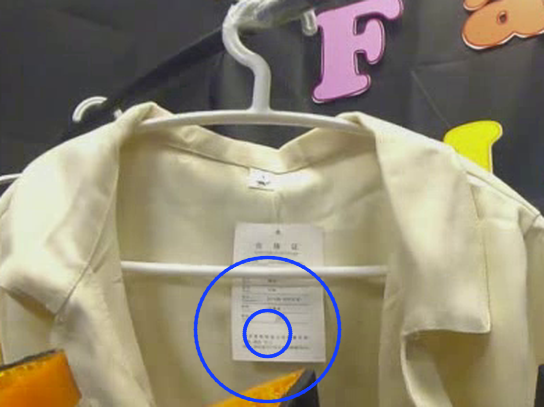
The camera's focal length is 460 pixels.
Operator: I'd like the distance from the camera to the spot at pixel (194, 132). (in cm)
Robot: 26.5 cm
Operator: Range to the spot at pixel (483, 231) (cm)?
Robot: 20.9 cm
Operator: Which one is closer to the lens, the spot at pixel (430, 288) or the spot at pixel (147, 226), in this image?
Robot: The spot at pixel (430, 288)
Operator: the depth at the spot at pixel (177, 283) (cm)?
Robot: 24.4 cm
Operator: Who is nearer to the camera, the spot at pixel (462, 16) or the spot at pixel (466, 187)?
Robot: The spot at pixel (466, 187)
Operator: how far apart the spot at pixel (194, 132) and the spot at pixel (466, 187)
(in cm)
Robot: 16.2 cm
